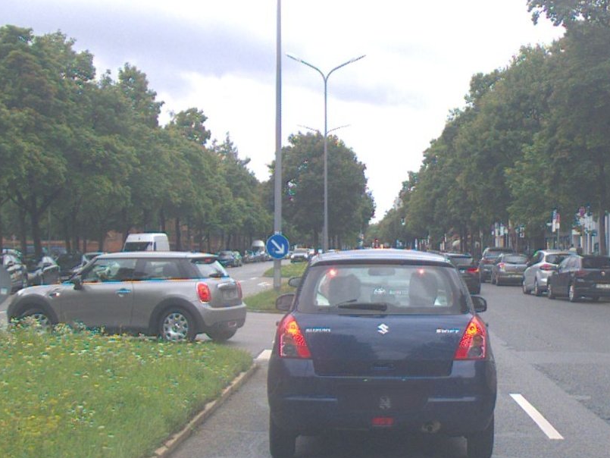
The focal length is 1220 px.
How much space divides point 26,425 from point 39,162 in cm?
4726

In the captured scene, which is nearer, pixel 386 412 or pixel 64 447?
pixel 64 447

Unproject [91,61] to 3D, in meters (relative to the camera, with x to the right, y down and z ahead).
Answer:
(-10.71, -8.01, 63.19)

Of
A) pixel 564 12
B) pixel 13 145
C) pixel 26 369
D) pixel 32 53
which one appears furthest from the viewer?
pixel 32 53

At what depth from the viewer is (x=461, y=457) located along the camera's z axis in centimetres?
873

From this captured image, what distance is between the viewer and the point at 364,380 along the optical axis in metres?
8.54

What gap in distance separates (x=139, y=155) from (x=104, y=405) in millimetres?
67353

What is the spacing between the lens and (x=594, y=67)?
3711cm

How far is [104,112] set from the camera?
63.1 m

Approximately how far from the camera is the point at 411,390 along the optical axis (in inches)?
339

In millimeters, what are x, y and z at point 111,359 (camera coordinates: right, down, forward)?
(-1976, 1283, 12829)

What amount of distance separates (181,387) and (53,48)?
178ft

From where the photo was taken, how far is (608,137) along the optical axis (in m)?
40.7

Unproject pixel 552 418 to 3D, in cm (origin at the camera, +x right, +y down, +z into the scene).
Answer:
(229, 168, 1119)

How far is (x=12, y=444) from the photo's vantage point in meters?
7.87

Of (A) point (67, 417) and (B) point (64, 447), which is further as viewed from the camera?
(A) point (67, 417)

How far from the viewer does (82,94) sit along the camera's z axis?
6486 cm

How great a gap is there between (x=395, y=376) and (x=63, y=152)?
50.7m

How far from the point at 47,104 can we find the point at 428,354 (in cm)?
4860

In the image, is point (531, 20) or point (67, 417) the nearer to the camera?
point (67, 417)

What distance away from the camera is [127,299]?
19.2 m

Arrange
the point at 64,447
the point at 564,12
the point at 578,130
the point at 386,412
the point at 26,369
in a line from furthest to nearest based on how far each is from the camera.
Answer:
1. the point at 578,130
2. the point at 564,12
3. the point at 26,369
4. the point at 386,412
5. the point at 64,447

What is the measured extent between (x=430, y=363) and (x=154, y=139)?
68.4 m
